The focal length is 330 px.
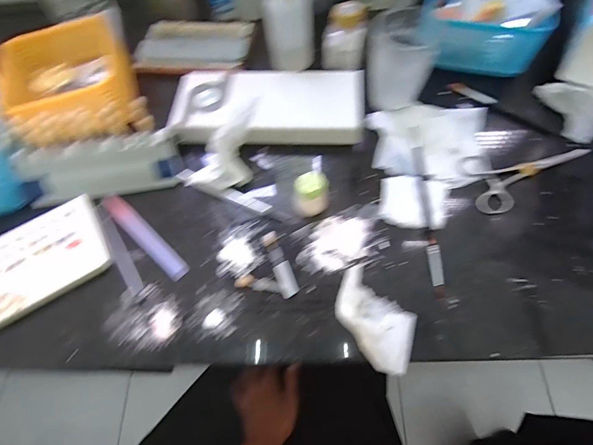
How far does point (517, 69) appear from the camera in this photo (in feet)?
1.309

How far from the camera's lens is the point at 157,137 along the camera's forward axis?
0.358 metres

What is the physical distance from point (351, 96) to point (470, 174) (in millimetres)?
157

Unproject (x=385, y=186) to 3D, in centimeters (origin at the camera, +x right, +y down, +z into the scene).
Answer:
(9.7, -3.9, 36.1)

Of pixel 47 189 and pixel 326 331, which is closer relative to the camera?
pixel 326 331

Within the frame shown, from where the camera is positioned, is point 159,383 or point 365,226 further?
point 159,383

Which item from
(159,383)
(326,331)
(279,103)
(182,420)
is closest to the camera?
(326,331)

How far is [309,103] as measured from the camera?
0.392 meters

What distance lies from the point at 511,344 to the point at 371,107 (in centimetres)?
28.7

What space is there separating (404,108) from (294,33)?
0.159m

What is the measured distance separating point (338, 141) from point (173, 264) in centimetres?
22.6

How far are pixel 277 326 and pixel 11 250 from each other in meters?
0.291

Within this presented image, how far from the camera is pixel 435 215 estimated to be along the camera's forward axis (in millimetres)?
342

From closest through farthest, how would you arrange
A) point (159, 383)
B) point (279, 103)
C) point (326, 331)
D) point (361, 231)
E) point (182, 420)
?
point (326, 331), point (361, 231), point (279, 103), point (182, 420), point (159, 383)

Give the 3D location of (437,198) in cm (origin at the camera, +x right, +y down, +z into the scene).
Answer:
(14.8, -2.6, 35.0)

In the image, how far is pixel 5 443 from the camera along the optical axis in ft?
3.383

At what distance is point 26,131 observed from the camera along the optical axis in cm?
34.0

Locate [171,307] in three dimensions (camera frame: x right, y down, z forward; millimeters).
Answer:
(-122, 84, 325)

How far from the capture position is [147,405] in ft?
3.416

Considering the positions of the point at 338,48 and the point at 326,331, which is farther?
the point at 338,48

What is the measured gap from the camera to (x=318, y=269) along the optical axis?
0.331 metres

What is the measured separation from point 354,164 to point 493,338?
219 millimetres

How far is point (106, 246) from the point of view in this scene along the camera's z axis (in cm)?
35.2
